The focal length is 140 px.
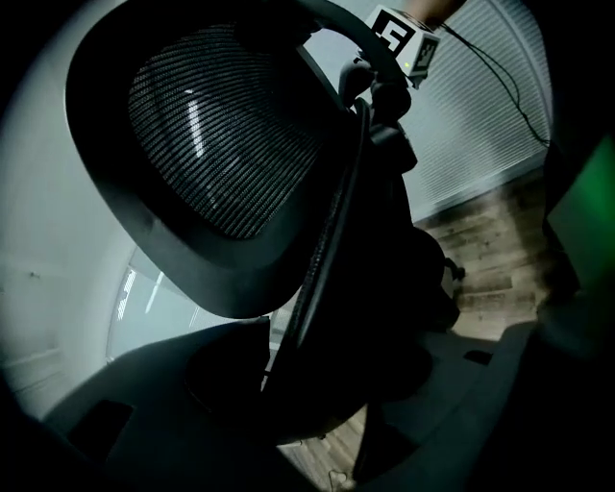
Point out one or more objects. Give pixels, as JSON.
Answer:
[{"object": "mesh backrest", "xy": [222, 145]}]

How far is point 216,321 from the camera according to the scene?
132.9cm
